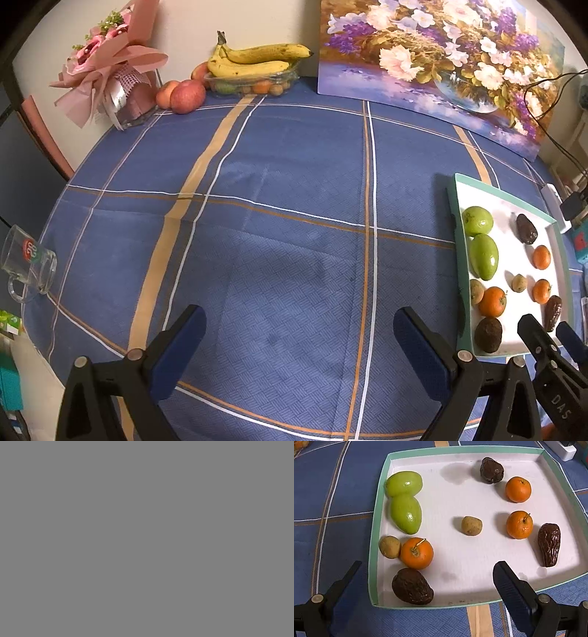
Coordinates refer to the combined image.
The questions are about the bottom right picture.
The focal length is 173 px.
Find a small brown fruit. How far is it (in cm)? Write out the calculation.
Location: (389, 546)
Endpoints: (388, 558), (391, 535)
Size in the image = √((391 − 388)² + (558 − 535)²) = 23 px
Physical size ≈ 2.6 cm
Distance = focal length × physical size ÷ size in the image = 173 × 2.6 ÷ 23 = 19.6 cm
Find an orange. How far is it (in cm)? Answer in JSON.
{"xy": [416, 553], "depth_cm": 17.5}
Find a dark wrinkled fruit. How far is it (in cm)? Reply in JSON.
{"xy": [412, 586], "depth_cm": 15.9}
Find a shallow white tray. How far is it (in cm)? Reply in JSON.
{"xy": [486, 498], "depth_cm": 24.0}
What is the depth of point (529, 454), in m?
0.271
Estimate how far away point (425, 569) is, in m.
0.193
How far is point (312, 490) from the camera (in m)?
0.284
